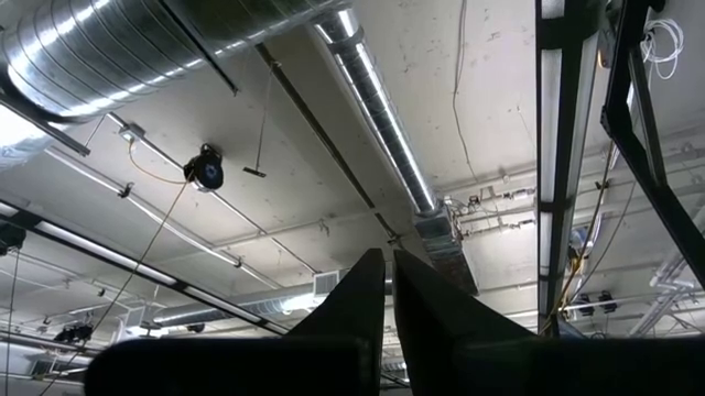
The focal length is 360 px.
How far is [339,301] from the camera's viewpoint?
0.071m

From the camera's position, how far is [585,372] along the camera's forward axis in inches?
1.41

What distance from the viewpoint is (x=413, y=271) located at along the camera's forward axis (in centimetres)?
8.7

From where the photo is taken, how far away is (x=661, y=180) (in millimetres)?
713

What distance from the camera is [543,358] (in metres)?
0.036

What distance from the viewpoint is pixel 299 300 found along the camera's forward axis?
3.294 metres

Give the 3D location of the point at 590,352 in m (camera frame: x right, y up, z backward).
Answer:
(0.023, -0.015, -0.035)

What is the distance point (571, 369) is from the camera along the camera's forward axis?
36mm

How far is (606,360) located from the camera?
35 millimetres

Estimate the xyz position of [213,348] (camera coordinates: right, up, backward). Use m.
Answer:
(-0.014, -0.015, -0.035)

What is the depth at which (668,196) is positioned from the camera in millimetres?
694
